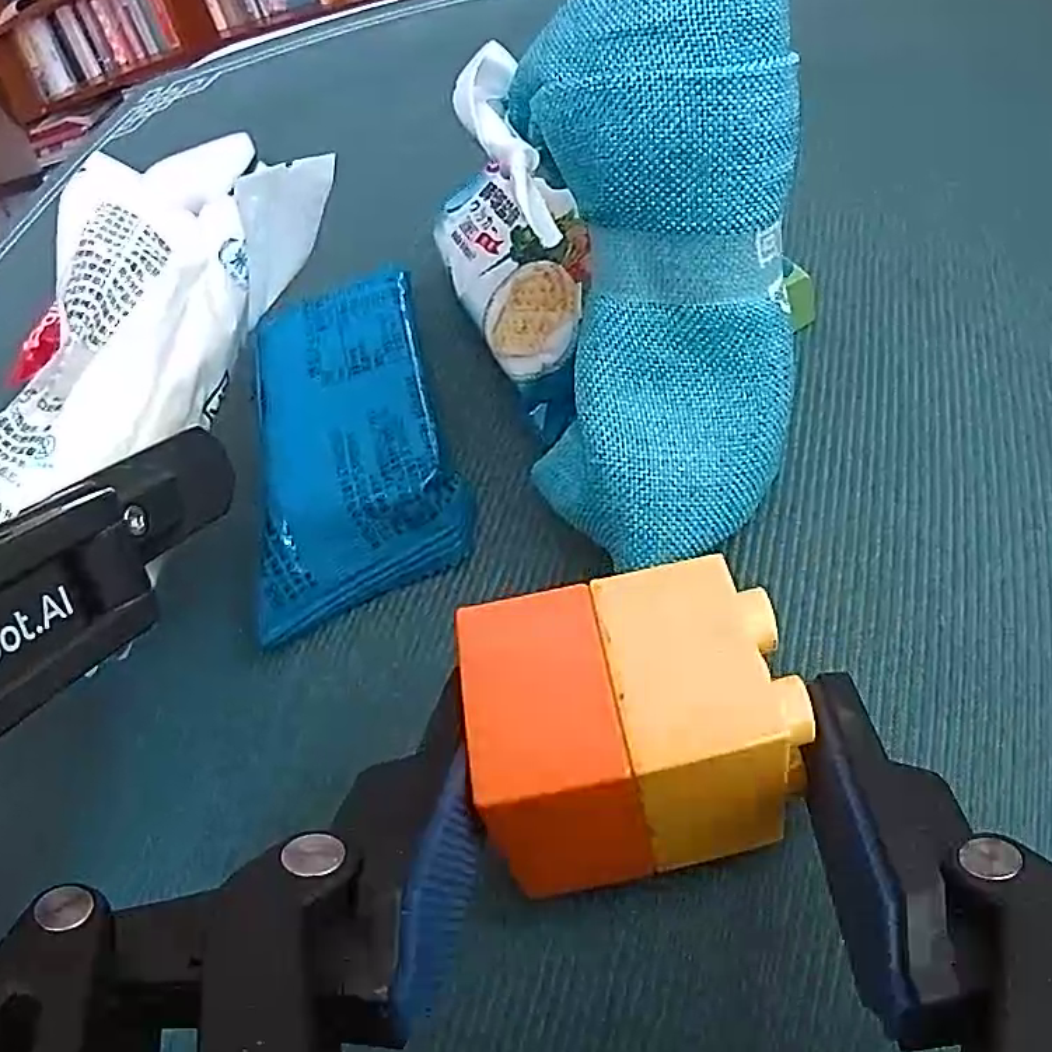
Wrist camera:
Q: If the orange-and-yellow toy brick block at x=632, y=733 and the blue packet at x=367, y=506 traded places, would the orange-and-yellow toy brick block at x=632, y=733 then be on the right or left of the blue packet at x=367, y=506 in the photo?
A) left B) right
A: A
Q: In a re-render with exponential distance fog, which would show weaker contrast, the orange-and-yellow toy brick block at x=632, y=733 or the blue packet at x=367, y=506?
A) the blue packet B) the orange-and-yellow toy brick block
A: A
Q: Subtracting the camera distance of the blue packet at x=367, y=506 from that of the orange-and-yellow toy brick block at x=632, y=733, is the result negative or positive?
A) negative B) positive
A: A
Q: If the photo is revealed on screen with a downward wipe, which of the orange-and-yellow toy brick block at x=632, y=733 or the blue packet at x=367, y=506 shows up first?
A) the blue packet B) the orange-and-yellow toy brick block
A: A
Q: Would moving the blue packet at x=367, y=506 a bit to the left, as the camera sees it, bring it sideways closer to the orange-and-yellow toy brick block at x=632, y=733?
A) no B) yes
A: A
